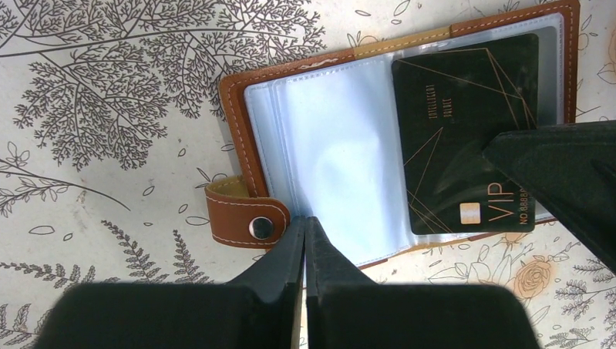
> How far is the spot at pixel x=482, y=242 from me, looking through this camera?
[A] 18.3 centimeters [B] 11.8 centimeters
A
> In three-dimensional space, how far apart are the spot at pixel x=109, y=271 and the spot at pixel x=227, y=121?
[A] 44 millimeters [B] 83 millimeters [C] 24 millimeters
B
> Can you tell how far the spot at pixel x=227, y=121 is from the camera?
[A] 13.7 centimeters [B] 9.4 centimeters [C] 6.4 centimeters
A
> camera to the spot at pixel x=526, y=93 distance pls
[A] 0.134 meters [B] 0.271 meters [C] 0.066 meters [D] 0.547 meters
A
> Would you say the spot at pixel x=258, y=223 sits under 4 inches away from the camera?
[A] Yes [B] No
B
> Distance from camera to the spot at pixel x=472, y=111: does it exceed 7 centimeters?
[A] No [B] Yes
B
